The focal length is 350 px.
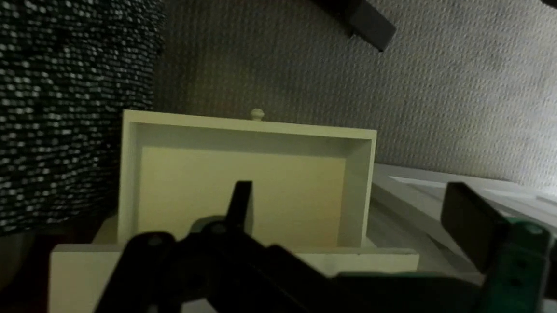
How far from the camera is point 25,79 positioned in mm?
301

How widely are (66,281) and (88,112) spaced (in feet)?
0.529

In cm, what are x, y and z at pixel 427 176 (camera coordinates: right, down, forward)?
(42.3, 5.8, 100.3)

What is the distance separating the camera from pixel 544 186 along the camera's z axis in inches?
50.06

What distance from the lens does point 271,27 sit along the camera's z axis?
951 mm

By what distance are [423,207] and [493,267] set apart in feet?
2.051

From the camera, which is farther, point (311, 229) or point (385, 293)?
point (311, 229)

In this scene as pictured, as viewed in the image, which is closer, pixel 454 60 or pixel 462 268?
pixel 462 268

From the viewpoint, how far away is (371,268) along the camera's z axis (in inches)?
15.25

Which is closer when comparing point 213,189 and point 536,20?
point 213,189

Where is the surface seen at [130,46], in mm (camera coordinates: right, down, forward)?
(-167, -125, 401)

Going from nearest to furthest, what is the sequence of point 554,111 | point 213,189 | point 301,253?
point 301,253 < point 213,189 < point 554,111

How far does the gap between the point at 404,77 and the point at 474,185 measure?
392 mm

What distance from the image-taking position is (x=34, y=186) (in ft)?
1.021

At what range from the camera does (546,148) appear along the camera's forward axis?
1238 millimetres

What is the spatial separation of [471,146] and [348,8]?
2.017ft

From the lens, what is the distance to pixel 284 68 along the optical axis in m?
0.981

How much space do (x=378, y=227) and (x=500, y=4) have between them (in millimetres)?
859

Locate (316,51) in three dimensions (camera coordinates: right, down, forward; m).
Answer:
(0.106, -0.294, 0.990)

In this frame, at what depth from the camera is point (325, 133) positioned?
42.1 cm

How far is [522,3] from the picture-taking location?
1102mm

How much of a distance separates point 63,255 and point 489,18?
124.9cm

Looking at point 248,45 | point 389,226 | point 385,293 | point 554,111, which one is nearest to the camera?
point 385,293
